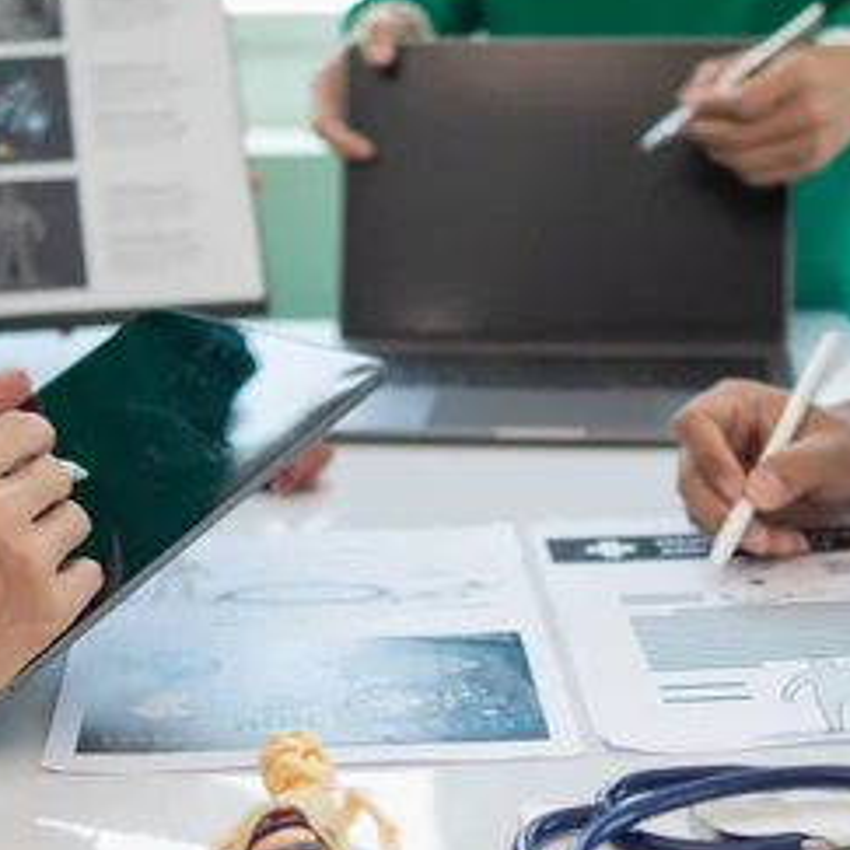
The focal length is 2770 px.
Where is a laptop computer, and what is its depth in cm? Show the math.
Position in the image: (550, 246)
Edges: (348, 169), (785, 334)
Size in pixels = sqrt((785 - 348)^2 + (334 - 169)^2) = 467 px
Physical size ≈ 29.8 cm
Distance = focal length * physical size / size in pixels = 2770 * 29.8 / 467 = 176.8 cm
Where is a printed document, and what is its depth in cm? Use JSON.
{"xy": [795, 645], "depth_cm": 128.5}
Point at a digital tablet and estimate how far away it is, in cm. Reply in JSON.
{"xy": [166, 445], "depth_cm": 126.8}
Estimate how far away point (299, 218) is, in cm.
235.3
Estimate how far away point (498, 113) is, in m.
1.777
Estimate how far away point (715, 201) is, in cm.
176.7
